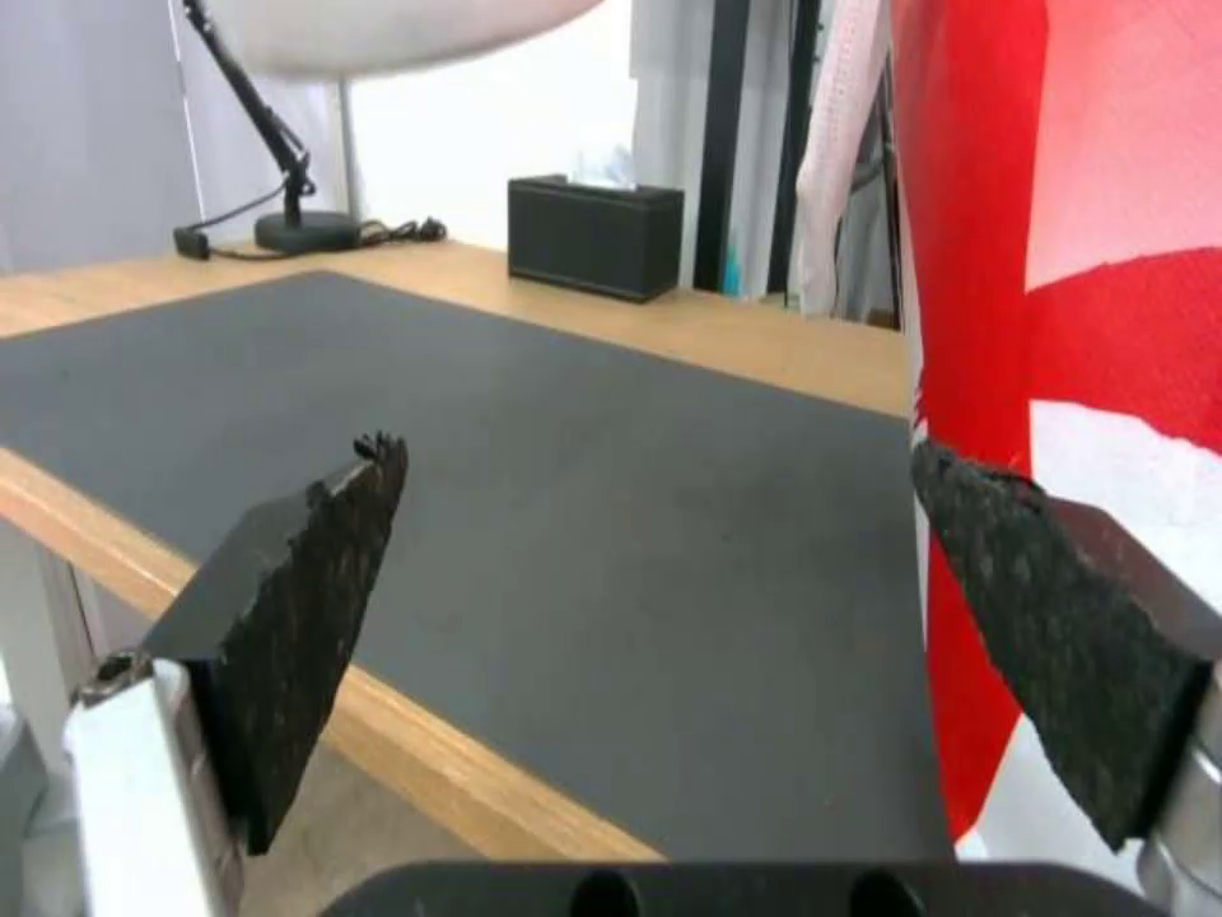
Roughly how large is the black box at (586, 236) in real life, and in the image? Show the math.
Physical size ≈ 22.3 cm
Opposite edges: (509, 227), (679, 248)
Size in the image = √((679 - 509)² + (248 - 227)²) = 171 px
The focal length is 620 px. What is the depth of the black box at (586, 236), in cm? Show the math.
Depth = focal length × physical size / size in the image = 620 × 22.3 / 171 = 80.9 cm
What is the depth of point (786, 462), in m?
0.441
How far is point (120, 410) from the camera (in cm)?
44.7
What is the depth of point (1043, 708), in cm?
9.3
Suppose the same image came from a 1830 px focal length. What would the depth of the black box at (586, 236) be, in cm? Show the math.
Depth = focal length × physical size / size in the image = 1830 × 22.3 / 171 = 238.6 cm
